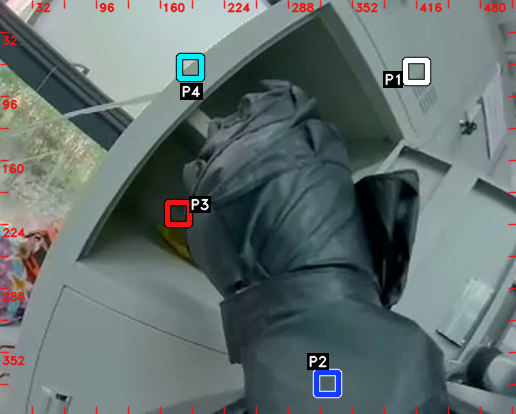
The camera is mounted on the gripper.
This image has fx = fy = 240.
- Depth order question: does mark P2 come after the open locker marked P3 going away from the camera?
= No.
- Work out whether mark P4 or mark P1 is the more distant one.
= mark P1
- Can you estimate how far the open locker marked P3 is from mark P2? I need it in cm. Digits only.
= 65.4
